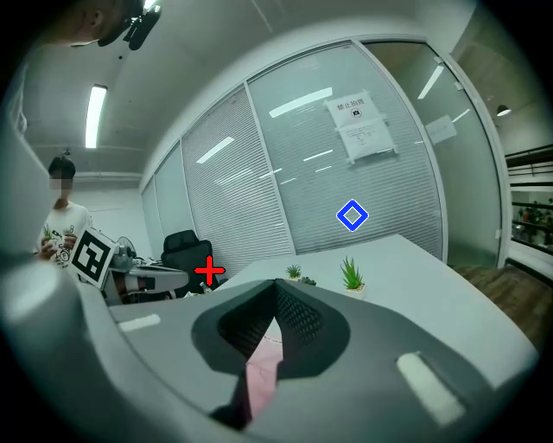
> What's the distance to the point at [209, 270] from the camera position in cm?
About 113.6 centimeters
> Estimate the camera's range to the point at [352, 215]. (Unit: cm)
About 76.3 centimeters
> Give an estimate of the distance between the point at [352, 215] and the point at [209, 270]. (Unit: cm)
About 130.2 centimeters
